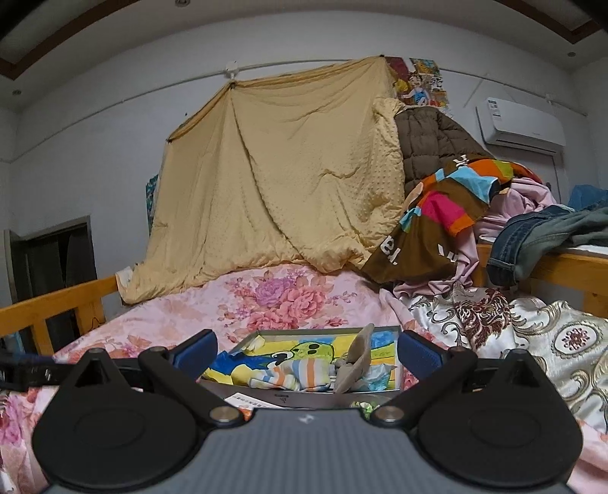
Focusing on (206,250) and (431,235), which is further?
(206,250)

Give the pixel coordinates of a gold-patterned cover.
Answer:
(551, 342)

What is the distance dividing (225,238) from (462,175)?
0.869 metres

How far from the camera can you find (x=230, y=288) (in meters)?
0.917

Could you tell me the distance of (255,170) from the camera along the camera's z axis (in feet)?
4.003

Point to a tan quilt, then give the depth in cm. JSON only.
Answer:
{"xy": [281, 182], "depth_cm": 121.5}

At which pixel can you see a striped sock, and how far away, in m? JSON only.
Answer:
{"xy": [292, 374], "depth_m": 0.420}

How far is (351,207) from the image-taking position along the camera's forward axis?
113.9cm

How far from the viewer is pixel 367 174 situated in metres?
1.030

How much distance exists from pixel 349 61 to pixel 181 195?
4.042 ft

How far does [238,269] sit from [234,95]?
1.023m

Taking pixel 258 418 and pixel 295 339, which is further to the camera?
pixel 295 339

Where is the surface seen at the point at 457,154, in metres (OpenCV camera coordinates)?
(0.589, -0.432, 0.938)

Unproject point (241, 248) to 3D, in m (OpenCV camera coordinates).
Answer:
(-0.249, -0.059, 1.038)

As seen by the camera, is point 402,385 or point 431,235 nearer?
point 402,385

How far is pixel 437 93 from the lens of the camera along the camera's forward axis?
4.504ft

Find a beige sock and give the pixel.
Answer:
(357,357)

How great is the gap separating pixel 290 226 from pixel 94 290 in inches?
29.74

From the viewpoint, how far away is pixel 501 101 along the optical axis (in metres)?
1.226

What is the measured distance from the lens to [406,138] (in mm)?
932

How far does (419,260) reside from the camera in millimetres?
713
